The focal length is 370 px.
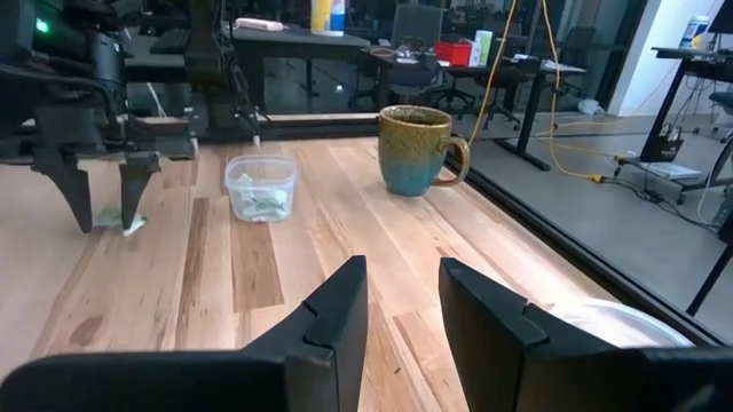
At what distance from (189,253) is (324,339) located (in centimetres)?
37.4

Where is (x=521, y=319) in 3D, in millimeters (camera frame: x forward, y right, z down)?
(68, 27, 20)

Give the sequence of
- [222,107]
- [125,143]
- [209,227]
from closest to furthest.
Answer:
[125,143], [209,227], [222,107]

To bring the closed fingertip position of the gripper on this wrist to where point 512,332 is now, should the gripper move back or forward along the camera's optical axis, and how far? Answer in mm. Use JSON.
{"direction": "back", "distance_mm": 46}

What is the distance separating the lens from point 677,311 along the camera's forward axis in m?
0.340

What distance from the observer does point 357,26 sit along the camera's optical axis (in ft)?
11.048

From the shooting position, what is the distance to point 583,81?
441.6cm

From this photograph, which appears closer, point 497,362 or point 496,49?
point 497,362

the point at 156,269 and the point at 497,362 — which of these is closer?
the point at 497,362

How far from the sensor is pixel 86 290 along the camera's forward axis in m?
0.329

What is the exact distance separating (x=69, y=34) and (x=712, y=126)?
5.106 meters

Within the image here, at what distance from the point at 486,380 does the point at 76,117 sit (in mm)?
413

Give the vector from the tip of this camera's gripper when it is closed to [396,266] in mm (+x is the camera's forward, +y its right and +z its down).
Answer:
(288, 16, 44)

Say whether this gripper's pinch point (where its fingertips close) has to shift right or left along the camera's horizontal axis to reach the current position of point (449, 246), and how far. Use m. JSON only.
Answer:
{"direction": "right", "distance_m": 0.080}

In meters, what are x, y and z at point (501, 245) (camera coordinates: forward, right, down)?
(0.447, 0.155, 0.045)

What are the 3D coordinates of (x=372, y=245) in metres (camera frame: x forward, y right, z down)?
(0.426, 0.001, 0.043)

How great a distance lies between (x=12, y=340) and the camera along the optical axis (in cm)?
27.8

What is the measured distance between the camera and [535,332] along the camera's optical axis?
63mm

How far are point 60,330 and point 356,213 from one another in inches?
12.31

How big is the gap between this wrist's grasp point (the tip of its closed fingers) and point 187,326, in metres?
0.263

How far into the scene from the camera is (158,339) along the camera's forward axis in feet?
0.947

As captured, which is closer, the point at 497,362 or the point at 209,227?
the point at 497,362

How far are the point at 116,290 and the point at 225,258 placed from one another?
0.096 metres

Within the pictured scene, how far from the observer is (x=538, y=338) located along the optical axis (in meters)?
0.061

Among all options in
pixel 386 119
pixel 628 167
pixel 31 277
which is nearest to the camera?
pixel 31 277

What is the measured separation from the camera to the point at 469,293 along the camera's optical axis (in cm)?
8.1

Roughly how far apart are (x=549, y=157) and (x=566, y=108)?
165.8cm
